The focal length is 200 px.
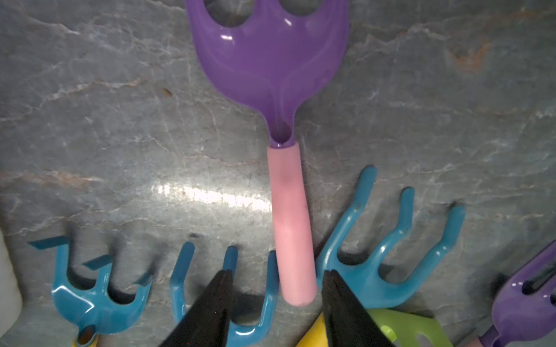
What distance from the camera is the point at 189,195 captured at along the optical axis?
0.133 metres

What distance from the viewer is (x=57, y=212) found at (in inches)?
5.56

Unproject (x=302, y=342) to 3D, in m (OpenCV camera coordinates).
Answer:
(0.021, 0.136, 0.181)

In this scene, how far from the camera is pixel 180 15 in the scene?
0.094 m

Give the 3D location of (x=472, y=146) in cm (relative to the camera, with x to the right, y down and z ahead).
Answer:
(11.0, -1.4, 11.7)

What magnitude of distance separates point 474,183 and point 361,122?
8.2 cm

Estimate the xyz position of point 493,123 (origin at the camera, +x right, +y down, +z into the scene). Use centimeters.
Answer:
(11.6, -2.6, 11.2)

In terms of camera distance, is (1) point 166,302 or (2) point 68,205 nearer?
(2) point 68,205

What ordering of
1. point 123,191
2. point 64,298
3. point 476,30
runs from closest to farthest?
point 476,30, point 123,191, point 64,298

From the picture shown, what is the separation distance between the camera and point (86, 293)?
0.165 m

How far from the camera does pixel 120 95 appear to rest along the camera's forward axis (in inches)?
4.29

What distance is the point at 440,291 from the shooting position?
0.164 meters

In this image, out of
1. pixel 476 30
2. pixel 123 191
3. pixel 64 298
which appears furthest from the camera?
pixel 64 298

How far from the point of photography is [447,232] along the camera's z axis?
0.426 feet

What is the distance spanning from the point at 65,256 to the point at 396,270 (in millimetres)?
247

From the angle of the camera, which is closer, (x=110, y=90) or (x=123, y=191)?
(x=110, y=90)

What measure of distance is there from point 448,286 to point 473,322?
5.2cm

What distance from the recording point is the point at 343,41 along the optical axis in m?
0.093

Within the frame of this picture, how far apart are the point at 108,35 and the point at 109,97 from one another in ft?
0.094

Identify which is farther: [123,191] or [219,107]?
[123,191]

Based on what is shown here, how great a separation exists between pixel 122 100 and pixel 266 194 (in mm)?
96

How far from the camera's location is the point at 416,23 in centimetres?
9.4

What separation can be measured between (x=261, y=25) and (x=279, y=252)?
0.380 ft
